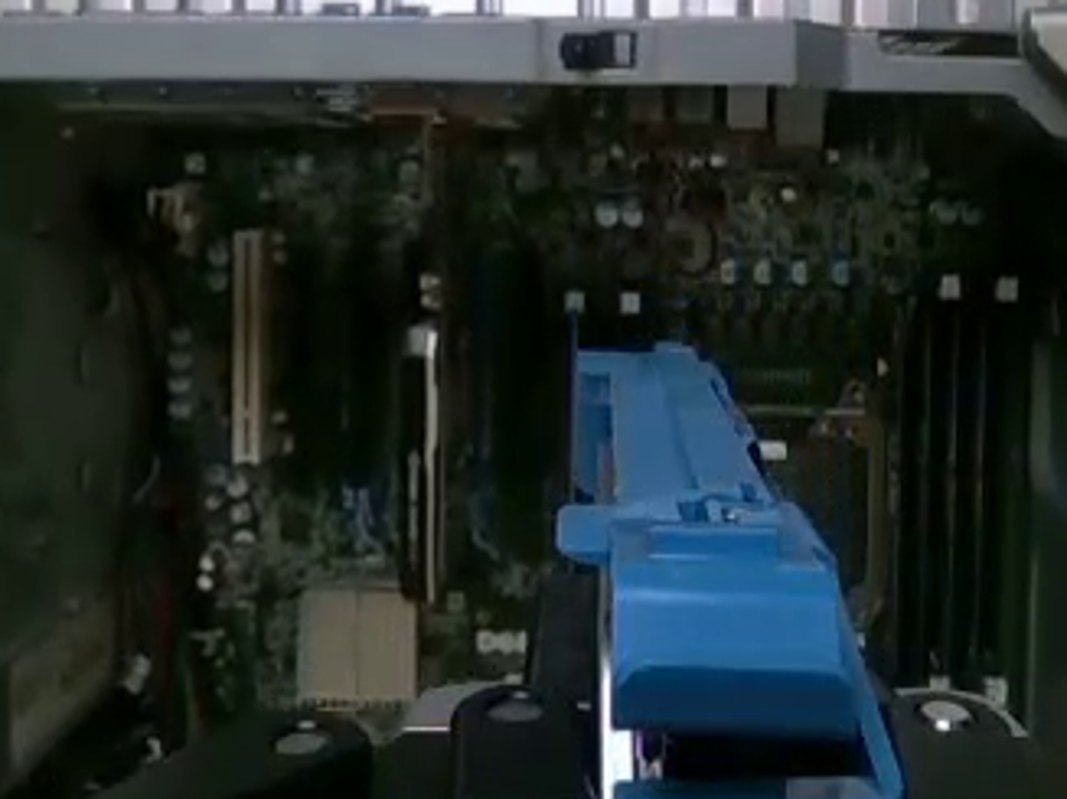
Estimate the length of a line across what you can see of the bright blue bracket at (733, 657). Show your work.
Actual size ≈ 2.2 cm
Opposite edges: (612, 679), (853, 637)
Size in pixels = √((853 - 612)² + (679 - 637)²) = 245 px
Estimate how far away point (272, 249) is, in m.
0.484
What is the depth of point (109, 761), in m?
0.459
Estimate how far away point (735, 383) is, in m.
0.484
